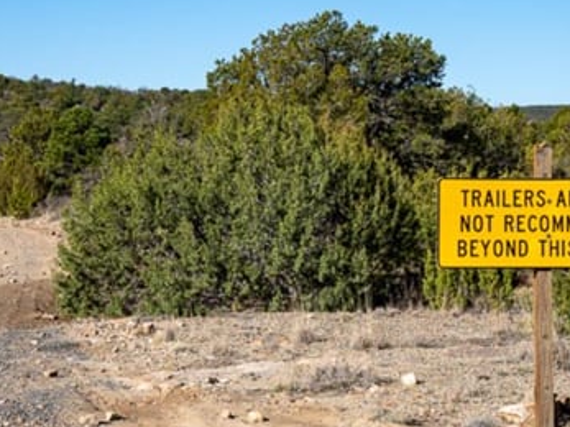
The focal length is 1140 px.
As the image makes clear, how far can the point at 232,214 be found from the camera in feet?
52.3

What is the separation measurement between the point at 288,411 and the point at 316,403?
33cm

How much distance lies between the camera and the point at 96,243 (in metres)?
16.3

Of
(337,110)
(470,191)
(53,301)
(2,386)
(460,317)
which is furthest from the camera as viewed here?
(337,110)

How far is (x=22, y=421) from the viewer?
8.83 meters

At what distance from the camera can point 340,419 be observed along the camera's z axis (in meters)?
8.83

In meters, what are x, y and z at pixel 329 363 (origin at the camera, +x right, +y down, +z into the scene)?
(0.41, 1.40, 10.67)

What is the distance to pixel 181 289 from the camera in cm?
1570

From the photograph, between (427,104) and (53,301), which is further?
(427,104)

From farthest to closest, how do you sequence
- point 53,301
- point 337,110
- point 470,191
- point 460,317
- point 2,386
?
point 337,110, point 53,301, point 460,317, point 2,386, point 470,191

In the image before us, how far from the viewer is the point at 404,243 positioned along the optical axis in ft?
54.7

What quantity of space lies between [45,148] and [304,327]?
4265 centimetres

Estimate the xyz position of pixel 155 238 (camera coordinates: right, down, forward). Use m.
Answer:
(-1.85, 0.36, 16.16)

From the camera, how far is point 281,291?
15.9m

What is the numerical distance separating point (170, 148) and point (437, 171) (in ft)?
45.2

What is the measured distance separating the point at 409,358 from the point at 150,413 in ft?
10.4

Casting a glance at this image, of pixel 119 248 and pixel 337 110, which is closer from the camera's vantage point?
pixel 119 248

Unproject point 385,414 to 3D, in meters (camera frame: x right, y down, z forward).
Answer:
(0.77, 1.55, 8.79)

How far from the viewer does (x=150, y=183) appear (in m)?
16.2

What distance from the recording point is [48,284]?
20.1m

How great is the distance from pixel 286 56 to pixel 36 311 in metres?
13.3

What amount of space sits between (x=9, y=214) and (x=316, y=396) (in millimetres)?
37725

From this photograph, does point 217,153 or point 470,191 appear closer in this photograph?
point 470,191
